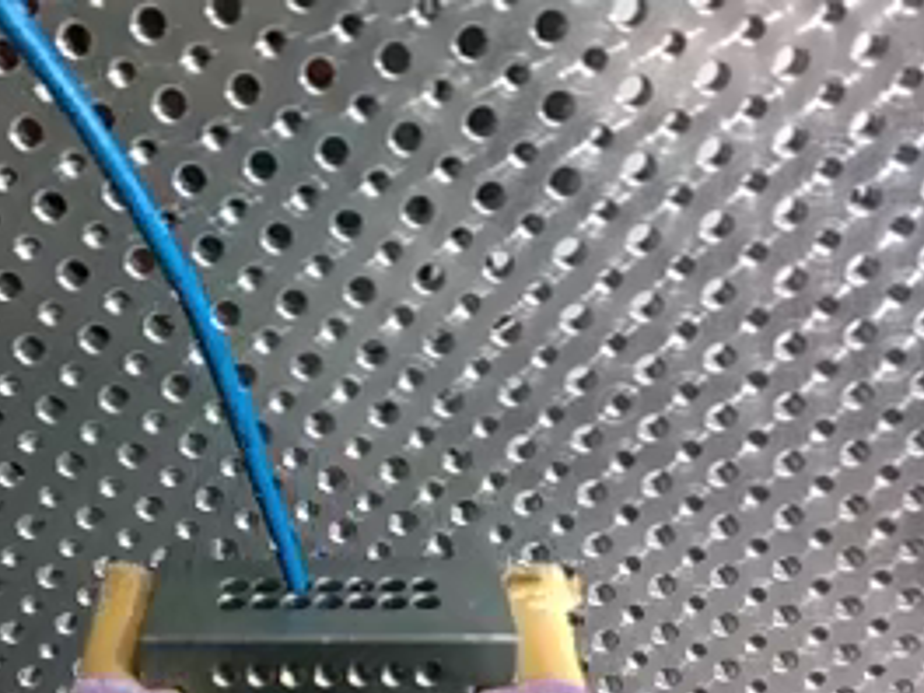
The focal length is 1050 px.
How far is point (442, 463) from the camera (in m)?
0.331
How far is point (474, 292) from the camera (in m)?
0.304
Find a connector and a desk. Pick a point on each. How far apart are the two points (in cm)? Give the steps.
Connector: pixel (327, 638), depth: about 11.1 cm
Desk: pixel (708, 351), depth: about 31.4 cm
Offset across the image: about 12.5 cm
Depth offset = 31.4 - 11.1 = 20.3 cm
Straight-line distance = sqrt(offset across the image^2 + depth offset^2) = sqrt(12.5^2 + 20.3^2) = 23.8 cm
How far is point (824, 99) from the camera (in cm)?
28.0
